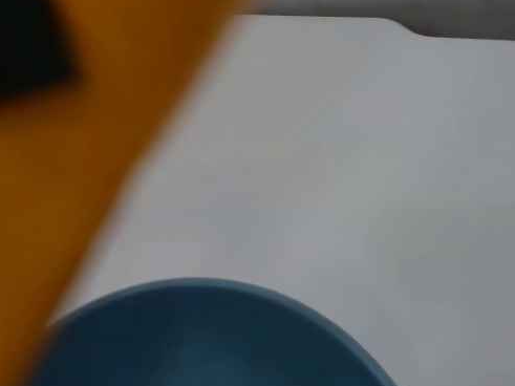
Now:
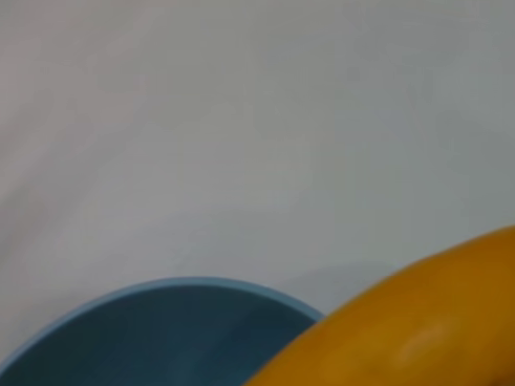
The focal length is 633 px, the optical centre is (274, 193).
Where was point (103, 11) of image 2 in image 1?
[279, 240]
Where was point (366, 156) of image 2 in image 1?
out of view
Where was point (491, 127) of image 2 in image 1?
out of view
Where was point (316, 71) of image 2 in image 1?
[488, 279]
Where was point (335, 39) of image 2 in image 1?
[500, 247]
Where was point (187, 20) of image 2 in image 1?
[355, 241]
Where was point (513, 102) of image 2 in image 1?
out of view
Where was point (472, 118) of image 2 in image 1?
out of view
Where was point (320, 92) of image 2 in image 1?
[496, 300]
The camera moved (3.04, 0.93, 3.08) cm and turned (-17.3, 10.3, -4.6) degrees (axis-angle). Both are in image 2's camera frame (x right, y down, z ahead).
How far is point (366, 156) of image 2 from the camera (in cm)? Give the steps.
Same point in image 1: out of view, so can't triangulate
Estimated depth ≈ 30.9 cm
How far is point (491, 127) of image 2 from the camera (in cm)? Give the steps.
Same point in image 1: out of view, so can't triangulate
Estimated depth ≈ 31.0 cm
